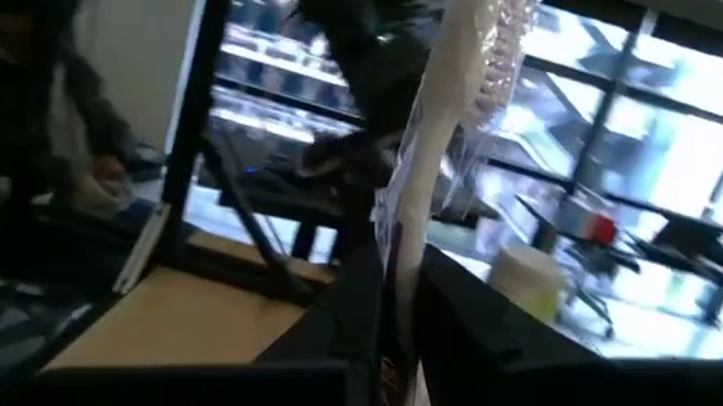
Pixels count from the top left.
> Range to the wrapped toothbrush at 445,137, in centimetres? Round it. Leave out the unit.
9
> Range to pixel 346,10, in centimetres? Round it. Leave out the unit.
38
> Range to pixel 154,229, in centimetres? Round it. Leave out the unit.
72
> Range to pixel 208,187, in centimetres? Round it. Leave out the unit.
76
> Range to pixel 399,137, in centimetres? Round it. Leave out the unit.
40
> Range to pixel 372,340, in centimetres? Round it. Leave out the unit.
7
